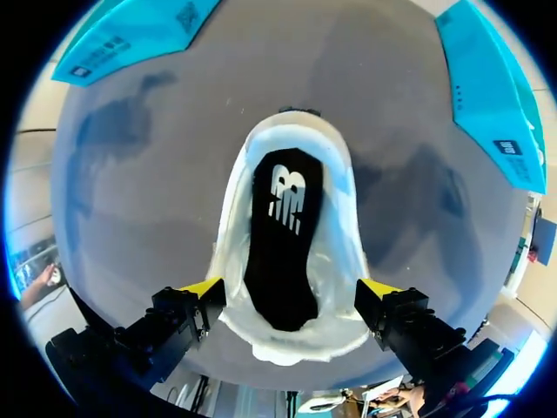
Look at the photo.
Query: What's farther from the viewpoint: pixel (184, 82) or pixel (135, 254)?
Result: pixel (135, 254)
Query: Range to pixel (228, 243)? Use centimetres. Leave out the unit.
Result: 11.9
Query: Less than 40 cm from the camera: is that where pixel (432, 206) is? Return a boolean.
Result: true
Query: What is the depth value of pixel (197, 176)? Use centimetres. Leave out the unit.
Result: 18.7
